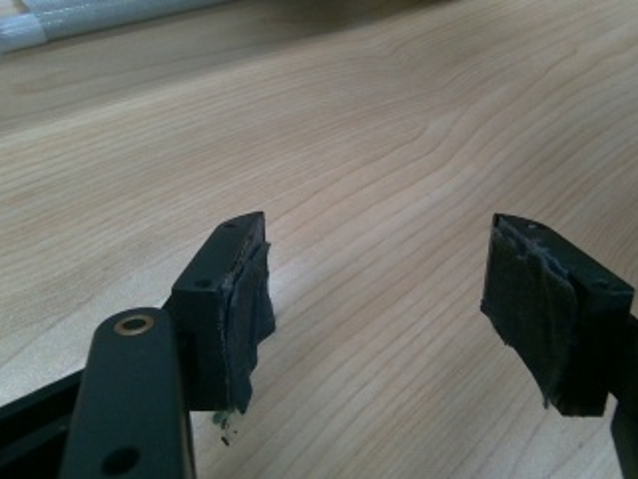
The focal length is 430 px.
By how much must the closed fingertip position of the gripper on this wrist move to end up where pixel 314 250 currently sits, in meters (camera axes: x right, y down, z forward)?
(-0.016, 0.002, 0.054)

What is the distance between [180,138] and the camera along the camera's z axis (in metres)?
0.176

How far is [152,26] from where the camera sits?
20.3cm

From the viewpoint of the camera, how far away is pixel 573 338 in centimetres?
7.0

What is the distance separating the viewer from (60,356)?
0.423 ft

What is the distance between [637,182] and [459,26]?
137 mm

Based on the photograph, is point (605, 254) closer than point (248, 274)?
No

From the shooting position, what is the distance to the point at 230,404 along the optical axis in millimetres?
76

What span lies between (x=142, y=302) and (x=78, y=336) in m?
0.020

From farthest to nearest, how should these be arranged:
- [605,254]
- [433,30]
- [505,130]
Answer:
[433,30], [505,130], [605,254]

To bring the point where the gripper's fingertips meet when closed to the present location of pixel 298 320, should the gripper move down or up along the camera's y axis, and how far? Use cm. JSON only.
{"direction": "down", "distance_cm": 2.6}

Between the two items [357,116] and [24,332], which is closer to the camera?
[24,332]

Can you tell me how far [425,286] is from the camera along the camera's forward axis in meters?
0.168

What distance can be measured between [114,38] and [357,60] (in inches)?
4.54

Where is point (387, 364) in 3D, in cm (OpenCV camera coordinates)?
(2.4, 4.3, 14.9)

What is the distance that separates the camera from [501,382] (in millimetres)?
155

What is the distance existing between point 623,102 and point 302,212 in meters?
0.233

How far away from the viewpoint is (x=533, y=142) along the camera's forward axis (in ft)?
0.742

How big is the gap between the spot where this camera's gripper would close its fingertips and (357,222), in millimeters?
65

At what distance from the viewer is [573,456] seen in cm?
14.8

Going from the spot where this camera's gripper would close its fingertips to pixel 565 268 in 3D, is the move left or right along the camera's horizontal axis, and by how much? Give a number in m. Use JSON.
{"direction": "right", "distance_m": 0.029}

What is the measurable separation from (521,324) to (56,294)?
133 millimetres

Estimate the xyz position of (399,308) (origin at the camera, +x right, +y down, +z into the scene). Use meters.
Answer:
(0.030, 0.026, 0.161)

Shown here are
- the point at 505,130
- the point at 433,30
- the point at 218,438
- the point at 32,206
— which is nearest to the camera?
the point at 218,438

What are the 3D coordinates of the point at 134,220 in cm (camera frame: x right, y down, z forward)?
(-6.5, -0.7, 15.5)

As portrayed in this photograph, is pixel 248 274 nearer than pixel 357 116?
Yes

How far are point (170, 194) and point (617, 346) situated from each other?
0.144 metres
